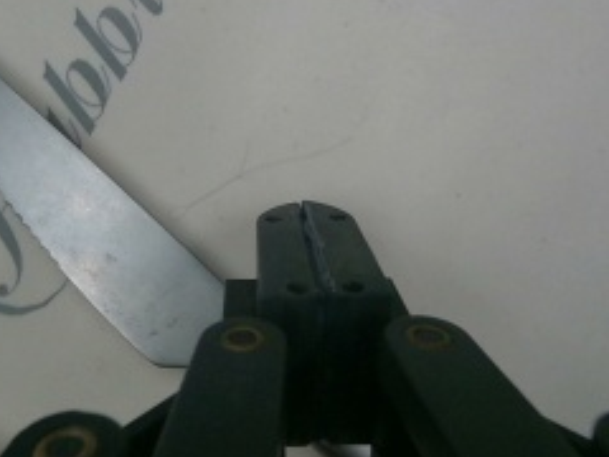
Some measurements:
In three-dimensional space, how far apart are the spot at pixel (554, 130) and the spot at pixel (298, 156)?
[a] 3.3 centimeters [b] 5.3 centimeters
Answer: b
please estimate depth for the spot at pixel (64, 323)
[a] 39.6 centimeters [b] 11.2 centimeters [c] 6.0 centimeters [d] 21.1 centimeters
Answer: b
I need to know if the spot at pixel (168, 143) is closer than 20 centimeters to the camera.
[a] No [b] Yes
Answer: b
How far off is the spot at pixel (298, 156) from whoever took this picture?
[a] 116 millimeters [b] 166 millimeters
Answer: a
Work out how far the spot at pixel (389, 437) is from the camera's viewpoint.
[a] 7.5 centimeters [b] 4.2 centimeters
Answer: a
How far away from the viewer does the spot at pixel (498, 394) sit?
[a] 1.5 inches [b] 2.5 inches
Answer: b
